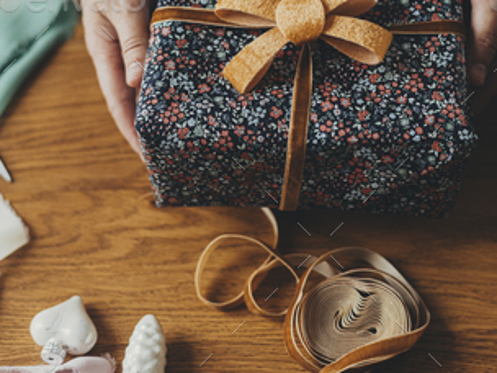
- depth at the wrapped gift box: 60.8 centimetres
